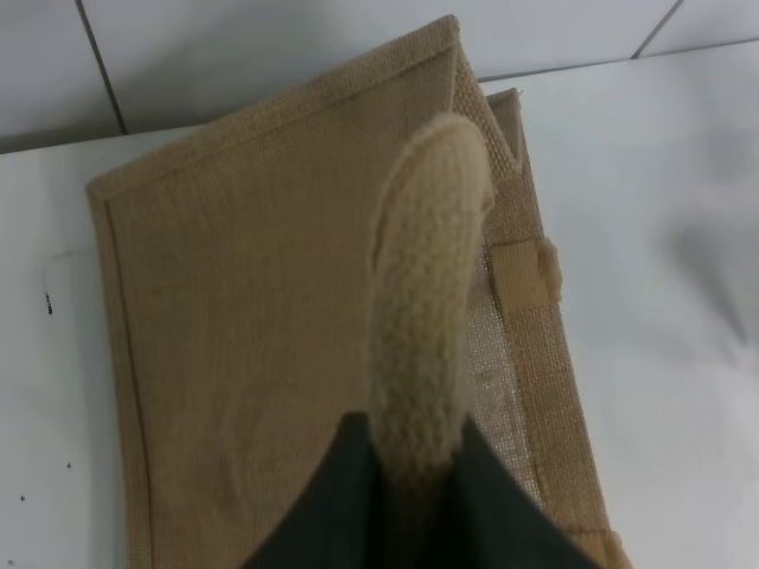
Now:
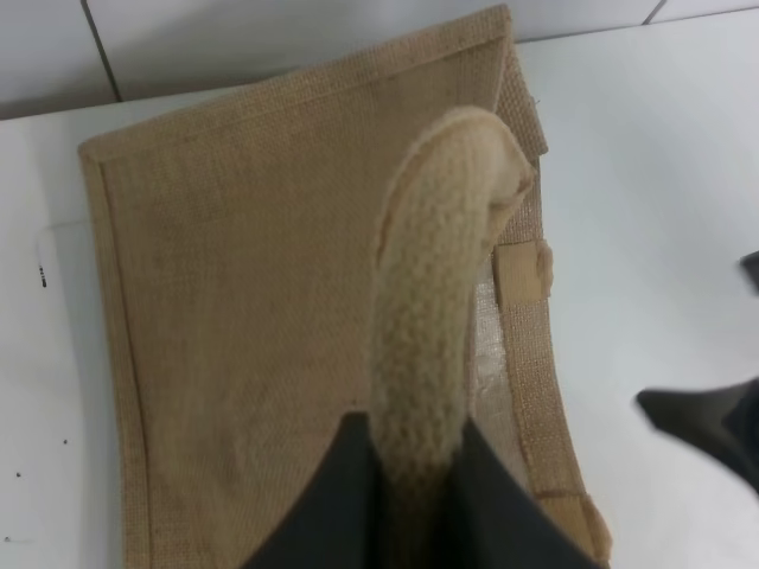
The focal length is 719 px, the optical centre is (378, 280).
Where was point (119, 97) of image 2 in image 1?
[124, 129]
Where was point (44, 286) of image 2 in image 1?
[50, 313]
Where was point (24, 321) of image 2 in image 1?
[30, 348]
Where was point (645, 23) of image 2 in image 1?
[634, 57]
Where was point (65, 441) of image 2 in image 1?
[69, 465]
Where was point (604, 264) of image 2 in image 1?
[598, 292]
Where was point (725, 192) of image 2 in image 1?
[715, 221]
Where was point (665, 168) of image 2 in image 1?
[657, 198]
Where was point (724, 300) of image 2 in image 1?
[715, 326]
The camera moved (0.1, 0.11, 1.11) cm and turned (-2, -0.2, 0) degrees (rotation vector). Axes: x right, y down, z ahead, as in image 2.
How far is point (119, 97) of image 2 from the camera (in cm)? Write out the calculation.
Same point in image 1: (124, 129)
Lens distortion: small
Without the rotation = (124, 129) rotated by (2, 0.2, 0) degrees = (125, 103)
Shift in x = 125 - 119 = 6 px, too small to triangulate
Depth by eye ≈ 52.7 cm
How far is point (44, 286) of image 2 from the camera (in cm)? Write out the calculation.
Same point in image 1: (50, 313)
Lens distortion: small
Without the rotation = (50, 313) rotated by (2, 0.2, 0) degrees = (53, 288)
Shift in x = 53 - 44 = 9 px, too small to triangulate
Depth by eye ≈ 46.9 cm
